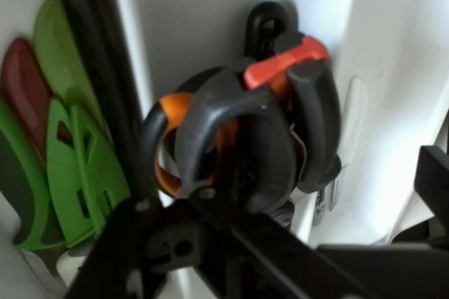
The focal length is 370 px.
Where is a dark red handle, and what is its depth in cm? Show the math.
Location: (26, 85)
Endpoints: (11, 105), (49, 88)
Apparent size = sqrt((49 - 11)^2 + (105 - 88)^2) = 42 px
Physical size ≈ 1.7 cm
Depth = focal length * physical size / apparent size = 370 * 1.7 / 42 = 15.0 cm
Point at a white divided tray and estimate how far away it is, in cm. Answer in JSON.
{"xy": [390, 9], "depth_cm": 22.9}
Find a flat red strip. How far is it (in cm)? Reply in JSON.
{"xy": [285, 65], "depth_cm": 13.0}
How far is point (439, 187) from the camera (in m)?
0.141
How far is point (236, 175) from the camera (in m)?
0.141
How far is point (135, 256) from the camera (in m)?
0.089
